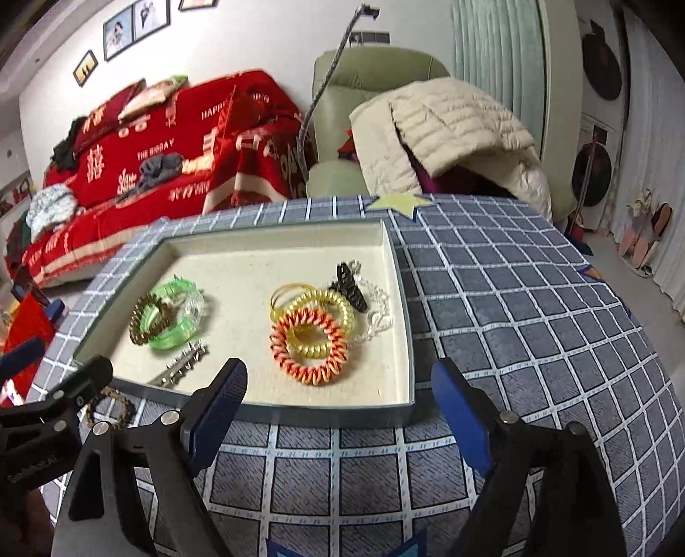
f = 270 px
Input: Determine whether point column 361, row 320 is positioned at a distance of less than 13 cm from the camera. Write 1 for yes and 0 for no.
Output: 0
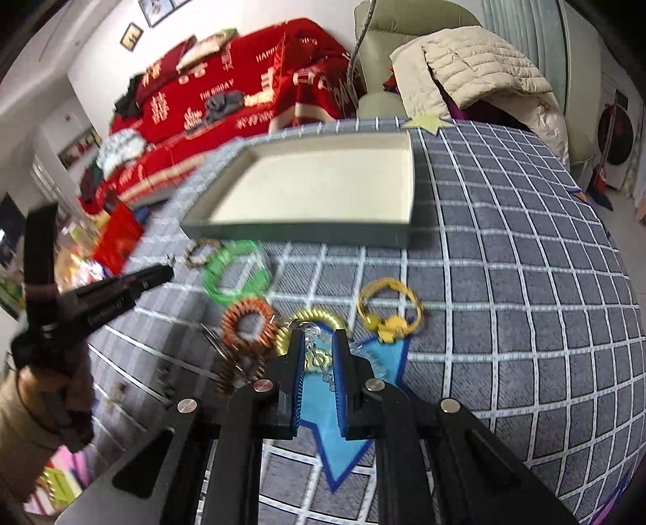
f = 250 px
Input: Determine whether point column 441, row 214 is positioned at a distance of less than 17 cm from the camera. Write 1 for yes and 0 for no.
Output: 0
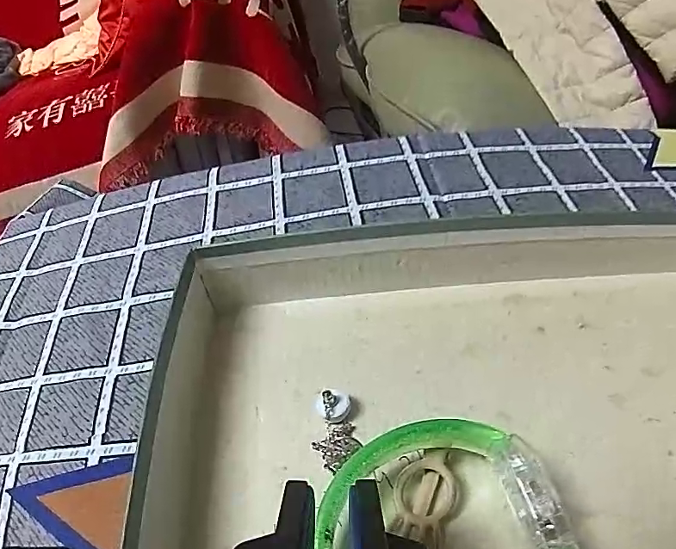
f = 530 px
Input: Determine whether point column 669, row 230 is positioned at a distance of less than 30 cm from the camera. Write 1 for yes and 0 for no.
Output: 1
